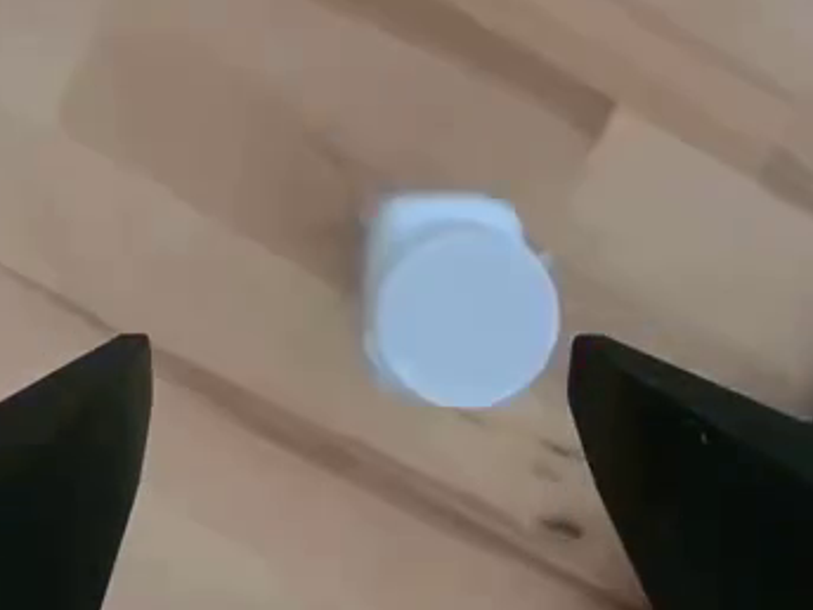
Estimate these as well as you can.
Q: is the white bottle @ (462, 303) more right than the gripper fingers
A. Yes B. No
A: A
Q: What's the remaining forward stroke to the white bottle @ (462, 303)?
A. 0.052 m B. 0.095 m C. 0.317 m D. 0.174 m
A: A
